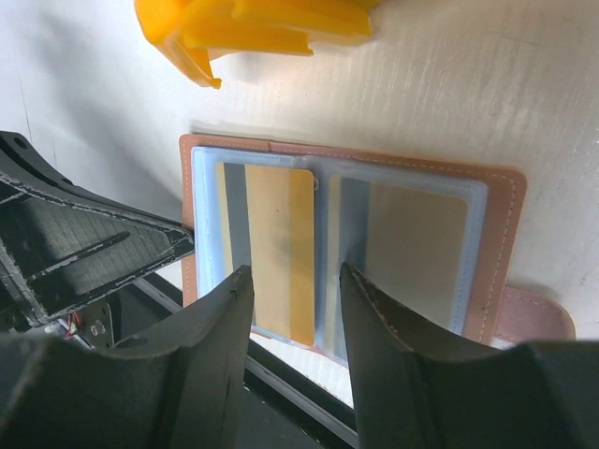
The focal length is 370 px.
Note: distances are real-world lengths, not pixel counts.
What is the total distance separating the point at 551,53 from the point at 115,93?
22.2 cm

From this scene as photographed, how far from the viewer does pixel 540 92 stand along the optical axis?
109 mm

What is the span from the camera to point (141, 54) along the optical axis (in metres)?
0.197

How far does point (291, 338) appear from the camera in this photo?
187 mm

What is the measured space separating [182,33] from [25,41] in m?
0.270

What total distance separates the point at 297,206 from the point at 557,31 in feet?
0.350

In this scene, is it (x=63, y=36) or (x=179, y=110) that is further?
(x=63, y=36)

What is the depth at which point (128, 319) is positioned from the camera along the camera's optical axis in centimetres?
28.9

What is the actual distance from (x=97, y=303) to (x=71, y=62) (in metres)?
0.182

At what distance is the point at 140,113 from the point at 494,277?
7.99 inches

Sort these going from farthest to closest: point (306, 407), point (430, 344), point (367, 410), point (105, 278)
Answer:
point (306, 407), point (105, 278), point (367, 410), point (430, 344)

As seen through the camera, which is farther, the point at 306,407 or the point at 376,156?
the point at 306,407

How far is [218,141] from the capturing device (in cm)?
18.4

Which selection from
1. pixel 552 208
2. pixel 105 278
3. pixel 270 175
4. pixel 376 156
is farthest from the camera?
pixel 105 278

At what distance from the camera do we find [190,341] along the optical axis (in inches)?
2.83

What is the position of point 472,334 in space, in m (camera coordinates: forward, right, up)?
(0.137, 0.066, -0.041)

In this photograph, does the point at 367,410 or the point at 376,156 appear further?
the point at 376,156

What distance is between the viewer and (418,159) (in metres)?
0.131

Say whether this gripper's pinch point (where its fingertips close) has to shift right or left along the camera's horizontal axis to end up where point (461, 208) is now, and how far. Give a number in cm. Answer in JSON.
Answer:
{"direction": "right", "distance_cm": 5.8}

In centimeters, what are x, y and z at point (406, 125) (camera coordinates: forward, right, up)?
(13.2, 3.9, 3.7)

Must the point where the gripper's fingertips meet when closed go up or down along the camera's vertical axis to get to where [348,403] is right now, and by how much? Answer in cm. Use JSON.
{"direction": "down", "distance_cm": 7.6}

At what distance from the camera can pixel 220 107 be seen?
178mm

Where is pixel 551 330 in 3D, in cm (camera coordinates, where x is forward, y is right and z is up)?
(12.3, 8.8, -3.6)

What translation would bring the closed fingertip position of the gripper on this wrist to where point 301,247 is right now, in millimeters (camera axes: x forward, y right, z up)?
(17, 2, 8)

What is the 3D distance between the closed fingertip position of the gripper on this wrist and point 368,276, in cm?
3.1

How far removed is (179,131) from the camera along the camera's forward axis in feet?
0.653

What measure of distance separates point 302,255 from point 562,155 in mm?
105
